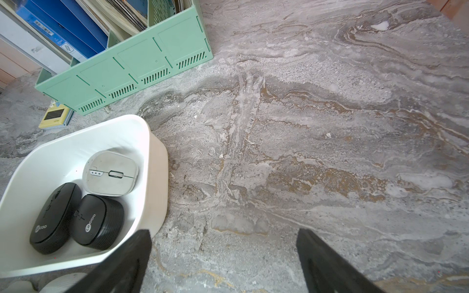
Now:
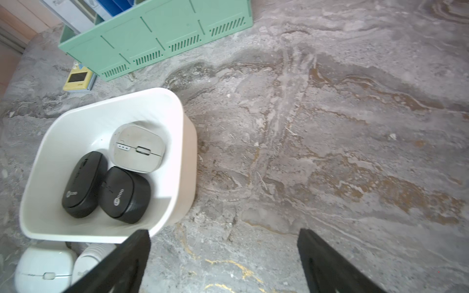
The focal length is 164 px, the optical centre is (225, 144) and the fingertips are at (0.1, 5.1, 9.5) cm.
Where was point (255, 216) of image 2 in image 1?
[223, 222]
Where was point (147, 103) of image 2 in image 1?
[119, 130]
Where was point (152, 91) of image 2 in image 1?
[123, 118]
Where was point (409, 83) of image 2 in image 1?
[335, 92]
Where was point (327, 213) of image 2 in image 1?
[284, 208]
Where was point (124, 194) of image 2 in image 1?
[96, 219]
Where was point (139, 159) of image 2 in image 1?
[112, 183]
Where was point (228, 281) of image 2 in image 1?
[201, 291]
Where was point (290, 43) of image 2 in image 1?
[244, 69]
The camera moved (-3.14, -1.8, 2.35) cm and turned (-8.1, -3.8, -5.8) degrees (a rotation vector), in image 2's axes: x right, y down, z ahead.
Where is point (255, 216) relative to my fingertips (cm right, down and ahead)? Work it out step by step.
Match in image 1: (223, 222)
Lens distortion: small
Without the rotation = (223, 222) rotated by (8.1, 3.8, 5.8) degrees = (227, 195)
Parallax in x = 227 - 255 = -28 px
Pixels from centre = 227 - 225 = 2 px
Depth = (focal length * move right - pixels from centre * move ahead) / parallax = (164 * (-3.14) - 2 * 2.35) / (-28) = (-514.96 - 4.7) / (-28) = -519.66 / (-28) = 18.6 cm
Right of the camera ≈ 3.4 cm
Down from the camera ≈ 7.7 cm
Offset = (right, down, depth) - fingertips = (3.4, 7.7, 18.6) - (0.1, 5.1, 9.5) = (3.3, 2.6, 9.1) cm
Between the fingers? no
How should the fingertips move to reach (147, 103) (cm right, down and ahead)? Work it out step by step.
Match in image 1: (119, 130)
Lens distortion: small
Without the rotation = (119, 130) rotated by (8.1, 3.8, 5.8) degrees = (134, 97)
Parallax in x = 134 - 147 = -13 px
Pixels from centre = 134 - 225 = -91 px
Depth = (focal length * move right - pixels from centre * move ahead) / parallax = (164 * (-3.14) - (-91) * 2.35) / (-13) = (-514.96 - (-213.85)) / (-13) = -301.11 / (-13) = 23.2 cm
Right of the camera ≈ -10.9 cm
Down from the camera ≈ -5.3 cm
Offset = (right, down, depth) - fingertips = (-10.9, -5.3, 23.2) - (0.1, 5.1, 9.5) = (-11.0, -10.4, 13.7) cm
Between the fingers? no
